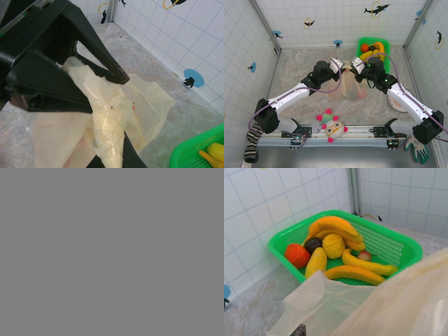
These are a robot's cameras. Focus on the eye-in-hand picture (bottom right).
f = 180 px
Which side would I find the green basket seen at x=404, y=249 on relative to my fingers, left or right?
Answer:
right
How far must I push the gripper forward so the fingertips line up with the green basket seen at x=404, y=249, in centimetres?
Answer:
approximately 34.0 cm
